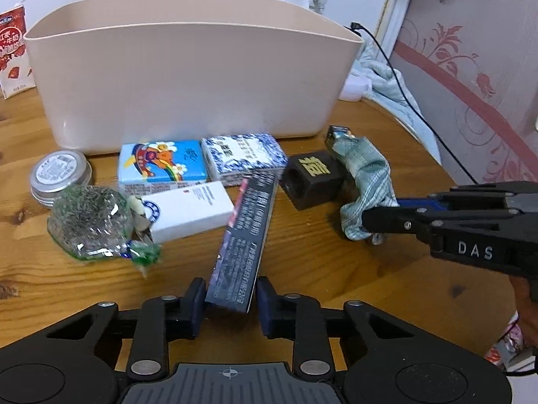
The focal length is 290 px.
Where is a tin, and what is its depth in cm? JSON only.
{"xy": [60, 173], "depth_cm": 18.6}
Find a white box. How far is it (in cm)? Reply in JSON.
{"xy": [189, 209], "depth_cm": 18.7}
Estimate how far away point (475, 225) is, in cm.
10.9
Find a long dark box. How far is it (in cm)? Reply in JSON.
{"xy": [247, 236], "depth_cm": 16.3}
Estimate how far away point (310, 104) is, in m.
0.236
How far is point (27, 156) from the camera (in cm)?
22.1
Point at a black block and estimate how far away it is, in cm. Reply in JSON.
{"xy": [313, 180], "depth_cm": 19.8}
